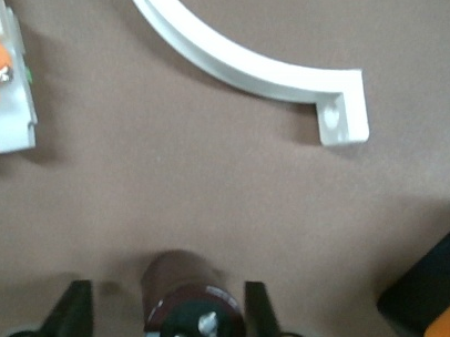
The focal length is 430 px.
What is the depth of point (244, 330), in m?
0.122
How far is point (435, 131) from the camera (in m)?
0.181
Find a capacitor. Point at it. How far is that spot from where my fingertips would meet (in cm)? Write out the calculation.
Where the fingertips would meet: at (167, 322), depth ≈ 16.4 cm
Capacitor: at (194, 324), depth ≈ 12.0 cm
Forward = object depth - fingertip depth = 12.0 - 16.4 = -4.4 cm
Right of the fingertips ≈ 1.0 cm
Down from the fingertips ≈ -1.6 cm
Total distance = √(forward² + right² + down²) = √((-4.4)² + 1.0² + (-1.6)²) = 4.8 cm
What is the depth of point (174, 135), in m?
0.166
